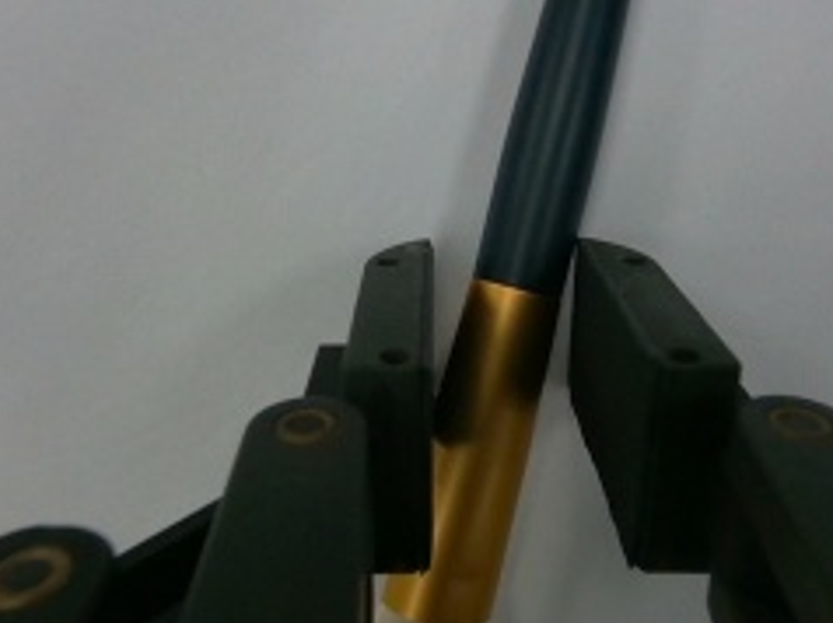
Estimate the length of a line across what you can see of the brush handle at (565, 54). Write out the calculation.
Real size ≈ 1.2 cm
Edges: (532, 46), (613, 67)
Size in the image = √((613 - 532)² + (67 - 46)²) = 84 px
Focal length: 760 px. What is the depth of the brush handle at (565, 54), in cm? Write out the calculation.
Distance = focal length × real size / size in the image = 760 × 1.2 / 84 = 10.9 cm
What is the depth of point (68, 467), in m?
0.117
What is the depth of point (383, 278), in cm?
8.9
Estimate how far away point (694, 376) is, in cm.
6.8
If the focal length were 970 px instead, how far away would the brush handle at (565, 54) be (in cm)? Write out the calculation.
Distance = focal length × real size / size in the image = 970 × 1.2 / 84 = 13.9 cm
